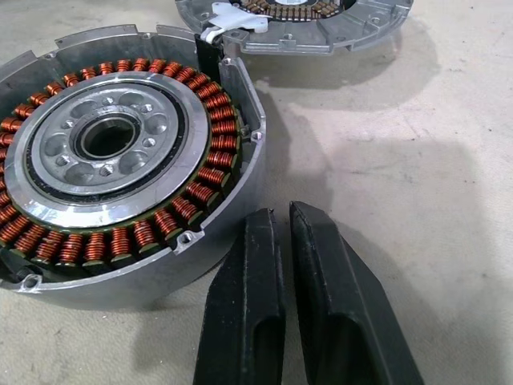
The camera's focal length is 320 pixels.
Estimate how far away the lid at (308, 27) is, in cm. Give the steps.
Physical span ≈ 7.3 cm
Opposite edges: (190, 27), (397, 27)
Span in pixels = 397 − 190 = 207 px
Distance = focal length × physical span / span in pixels = 320 × 7.3 / 207 = 11.3 cm
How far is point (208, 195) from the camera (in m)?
0.079
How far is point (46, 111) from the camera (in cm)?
9.7
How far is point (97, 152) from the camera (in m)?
0.095
